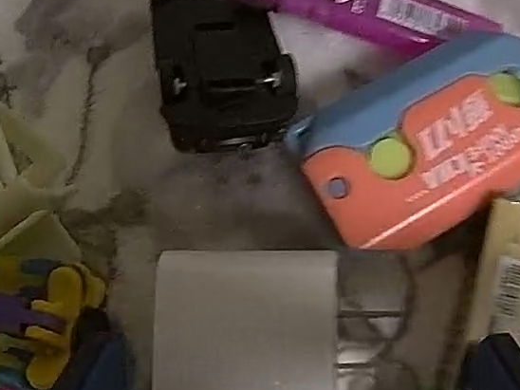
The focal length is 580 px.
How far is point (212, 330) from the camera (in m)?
0.125
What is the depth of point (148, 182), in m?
0.165
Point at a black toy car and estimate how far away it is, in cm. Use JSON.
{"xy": [225, 70], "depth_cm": 13.7}
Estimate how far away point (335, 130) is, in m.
0.139
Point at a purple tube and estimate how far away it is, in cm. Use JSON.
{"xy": [351, 2], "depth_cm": 15.5}
